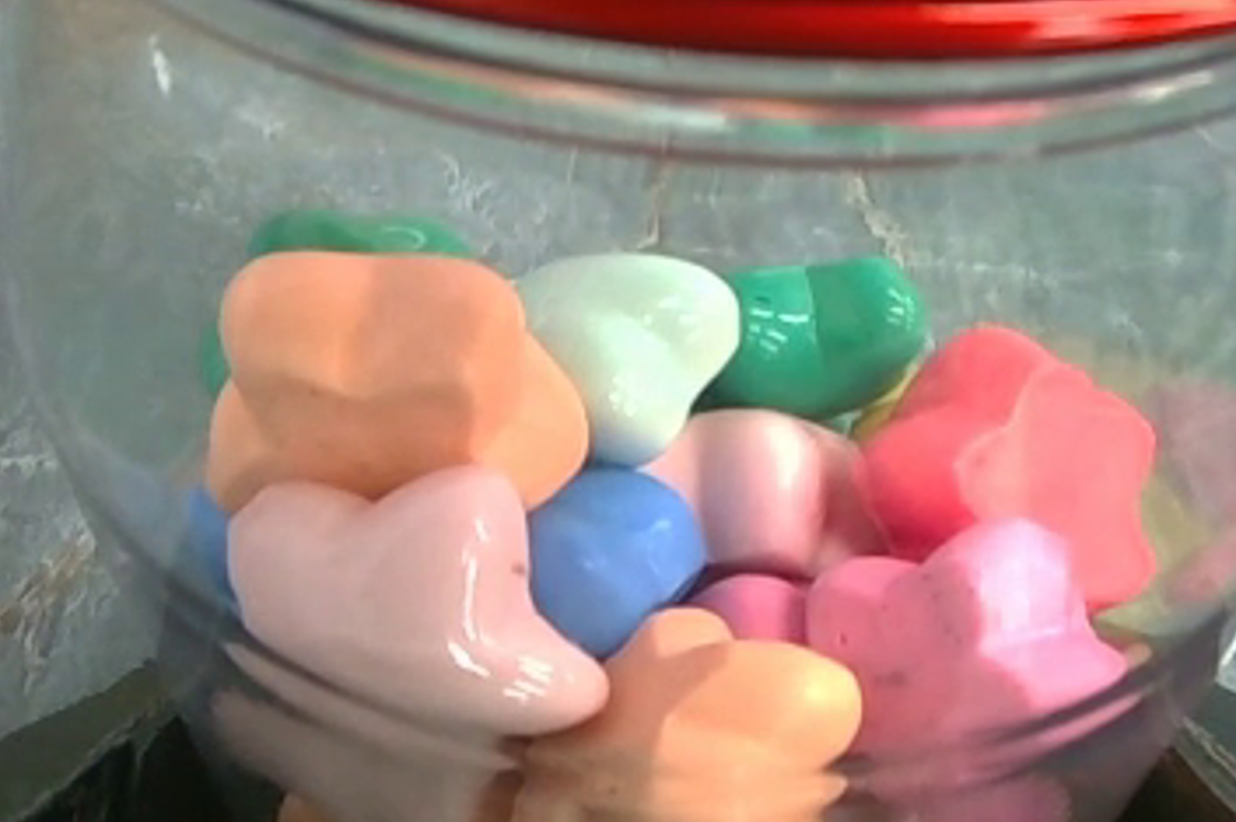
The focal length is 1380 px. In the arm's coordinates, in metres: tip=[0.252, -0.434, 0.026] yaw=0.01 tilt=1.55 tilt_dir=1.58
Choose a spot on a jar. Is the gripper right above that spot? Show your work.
Jar: at (621, 540)
Where the gripper would land: (646, 678)
Error right in the image ≈ -0.013 m
Error up in the image ≈ -0.031 m (measured parallel to the ground, though from here the point appears above the landing spot)
Image right, in the arm's axes = (cos(yaw), sin(yaw)) = (cos(0.01), sin(0.01)) = (1.000, 0.010)
Image up, in the arm's axes = (-sin(yaw), cos(yaw)) = (-0.010, 1.000)
Move = error right * image right + error up * image up = -0.013 * (1.000, 0.010) + (-0.031) * (-0.010, 1.000) = (-0.013, -0.031) m
New position = tip + move = (0.252, -0.434) + (-0.013, -0.031) = (0.239, -0.465) m
Distance to move = sqrt((-0.013)^2 + (-0.031)^2) = 0.034 m
Lined up (within 0.02 m)? 0.034 >= 0.02, so no
